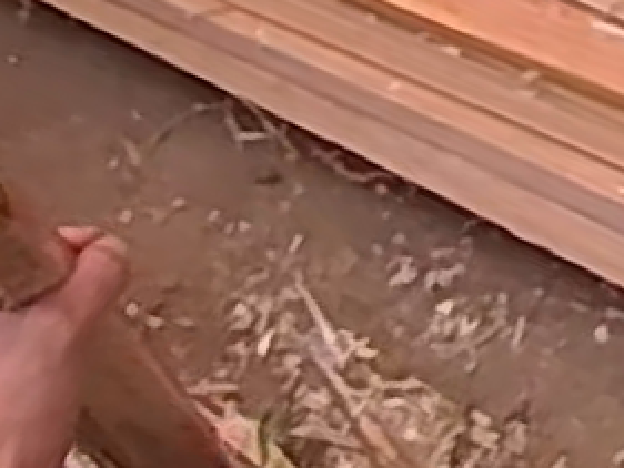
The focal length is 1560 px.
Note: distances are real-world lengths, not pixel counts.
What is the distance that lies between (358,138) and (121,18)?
7.86 inches

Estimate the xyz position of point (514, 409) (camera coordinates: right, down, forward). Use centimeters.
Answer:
(13.1, 11.4, 100.9)

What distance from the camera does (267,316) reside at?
1.090 metres

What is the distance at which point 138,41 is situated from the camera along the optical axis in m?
1.087

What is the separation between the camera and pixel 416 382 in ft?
3.411

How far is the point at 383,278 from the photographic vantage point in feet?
3.486

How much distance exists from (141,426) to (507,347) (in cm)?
37.0

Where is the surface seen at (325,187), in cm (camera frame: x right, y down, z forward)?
(0.9, -3.2, 108.2)

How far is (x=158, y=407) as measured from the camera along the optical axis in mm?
716

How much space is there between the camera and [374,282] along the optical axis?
106.6cm

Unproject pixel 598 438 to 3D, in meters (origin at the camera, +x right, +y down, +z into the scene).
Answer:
(0.181, 0.129, 0.985)

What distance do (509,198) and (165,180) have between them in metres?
0.289

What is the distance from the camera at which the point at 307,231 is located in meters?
1.086

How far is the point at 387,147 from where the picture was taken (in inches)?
39.01

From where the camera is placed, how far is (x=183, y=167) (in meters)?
1.125

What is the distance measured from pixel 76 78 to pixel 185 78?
95 millimetres

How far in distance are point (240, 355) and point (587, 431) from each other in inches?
9.77

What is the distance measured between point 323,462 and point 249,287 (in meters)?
0.139
